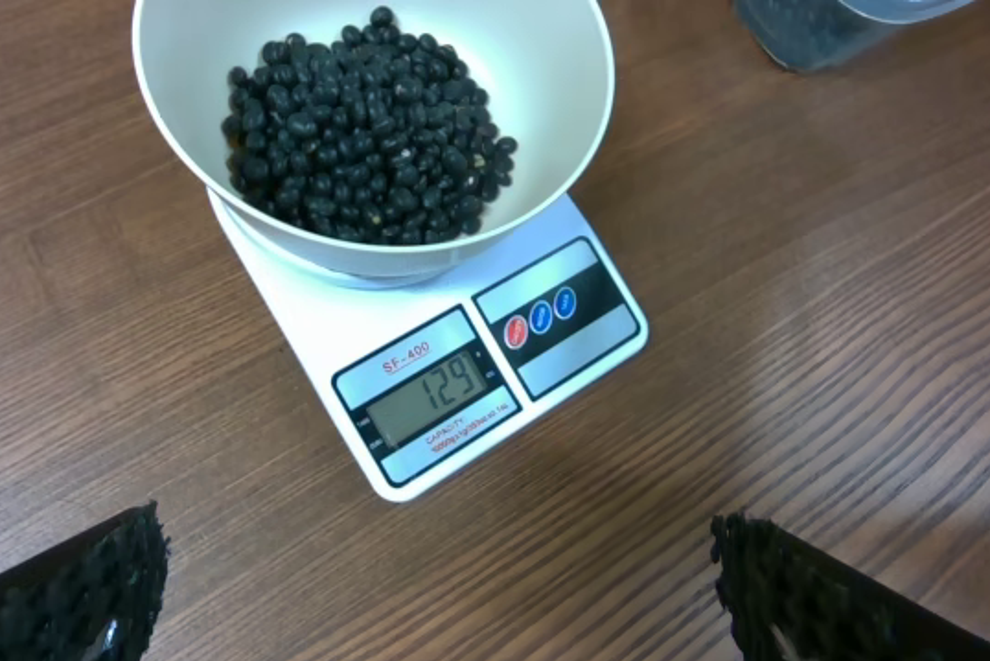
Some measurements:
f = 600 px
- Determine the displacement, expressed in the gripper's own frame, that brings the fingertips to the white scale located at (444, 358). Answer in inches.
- left 0.2in, then down 2.2in, then forward 6.4in
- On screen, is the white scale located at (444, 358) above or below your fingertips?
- above
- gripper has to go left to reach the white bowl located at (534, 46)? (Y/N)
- N
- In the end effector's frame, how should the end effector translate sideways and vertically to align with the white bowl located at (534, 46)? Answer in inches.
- right 1.3in, then up 2.8in
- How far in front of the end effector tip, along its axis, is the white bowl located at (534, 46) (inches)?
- 8.5in
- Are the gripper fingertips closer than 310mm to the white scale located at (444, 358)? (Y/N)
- Y
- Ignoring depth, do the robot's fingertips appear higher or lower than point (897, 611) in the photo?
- higher
